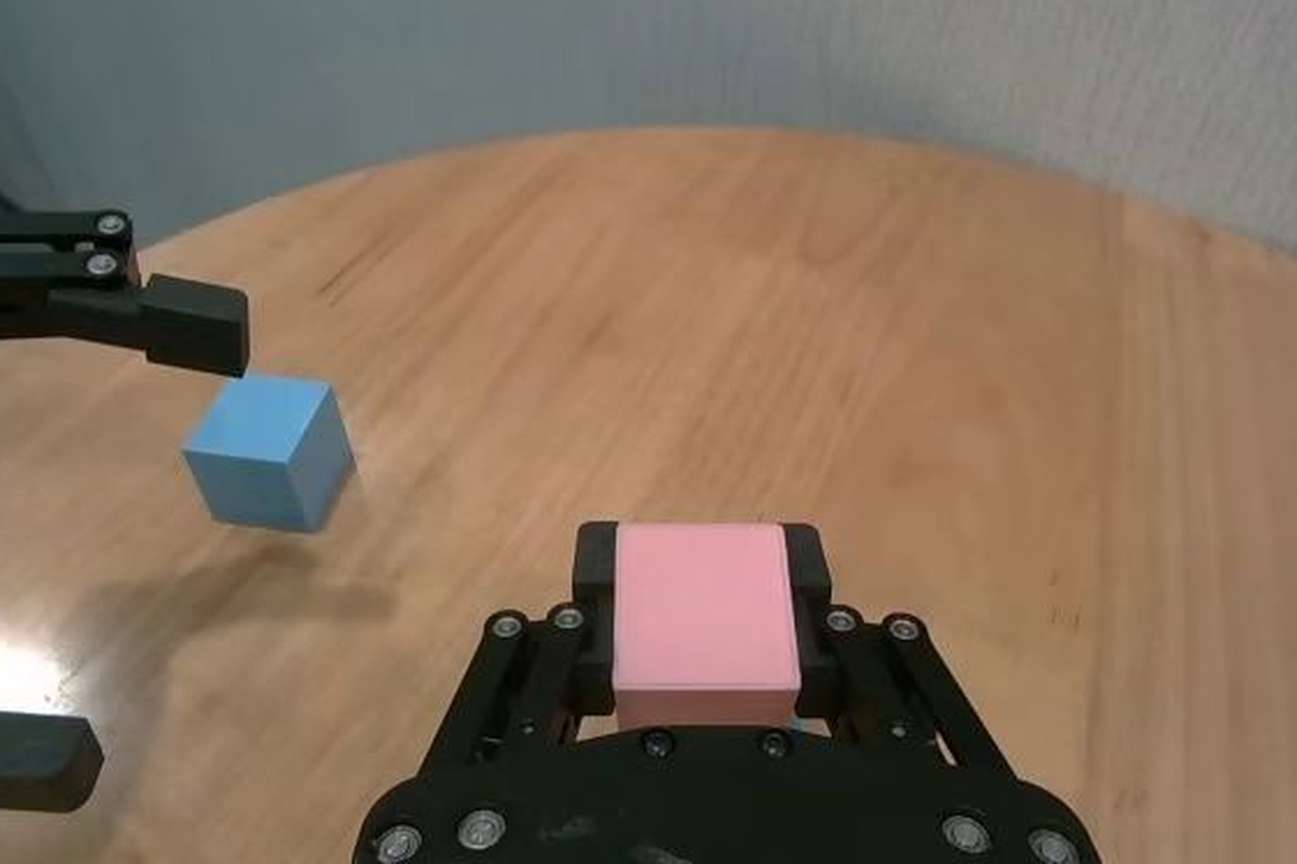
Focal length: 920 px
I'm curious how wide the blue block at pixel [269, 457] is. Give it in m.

0.046

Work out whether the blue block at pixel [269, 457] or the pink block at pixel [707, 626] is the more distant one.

blue block

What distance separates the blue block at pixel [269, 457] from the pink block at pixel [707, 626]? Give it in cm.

14.0

